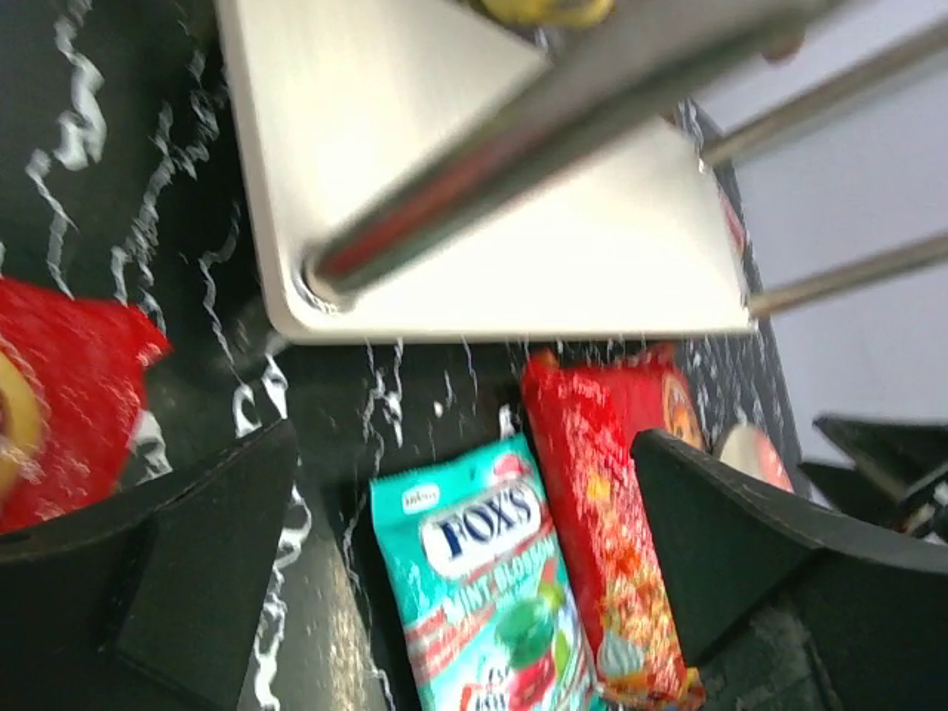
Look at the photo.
Q1. hmm, the glossy red candy bag at (77, 356)... left of my hand or right?
A1. With the gripper as reference, the glossy red candy bag at (77, 356) sits to the left.

Q2. Work out how far left or right the metal post at (656, 51) is from the claw. A rough figure will do.
A2. The TCP must translate sideways to align with the metal post at (656, 51), by 4 centimeters to the right.

Q3. From the wrist camera view, how far is the teal bag at (465, 533) from the fingertips? A rough figure will do.
A3. Measured at the fingertips, my distance to the teal bag at (465, 533) is 16 centimeters.

